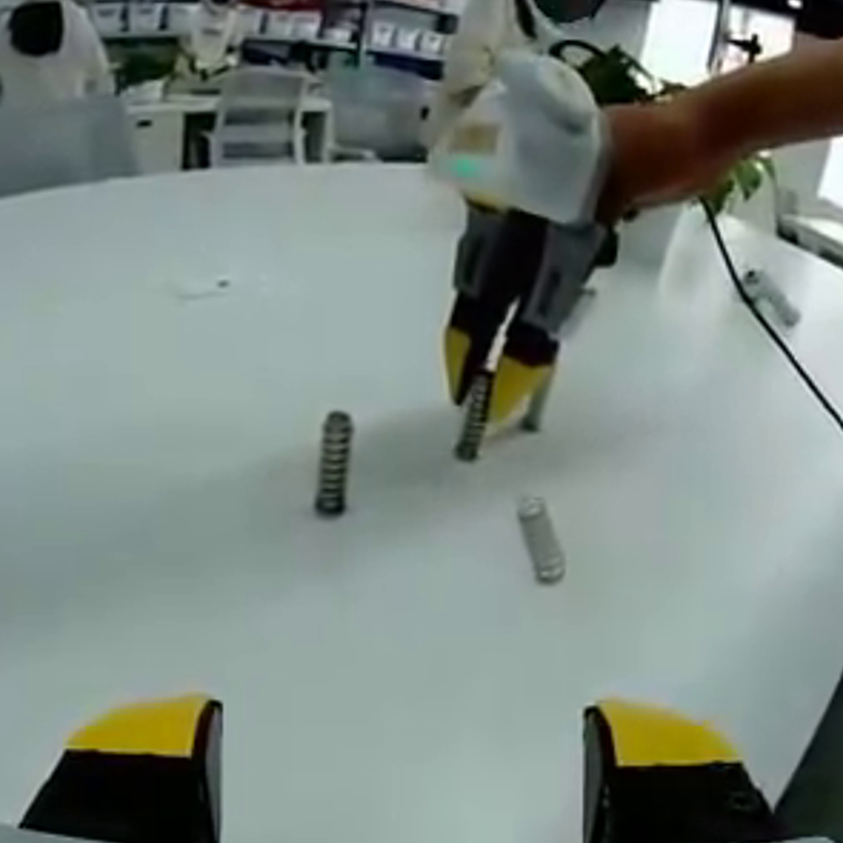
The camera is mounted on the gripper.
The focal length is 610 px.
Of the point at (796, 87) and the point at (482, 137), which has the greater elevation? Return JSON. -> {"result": "point at (796, 87)"}
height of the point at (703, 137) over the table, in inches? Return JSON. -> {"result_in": 9}
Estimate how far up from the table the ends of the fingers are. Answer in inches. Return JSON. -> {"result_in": 4}
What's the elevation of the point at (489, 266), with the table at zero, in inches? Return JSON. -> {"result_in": 5}
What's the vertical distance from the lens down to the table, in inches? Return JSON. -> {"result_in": 9}
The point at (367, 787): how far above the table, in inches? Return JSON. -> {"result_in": 0}
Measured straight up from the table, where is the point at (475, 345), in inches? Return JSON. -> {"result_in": 3}
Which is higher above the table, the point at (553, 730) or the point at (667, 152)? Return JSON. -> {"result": "point at (667, 152)"}
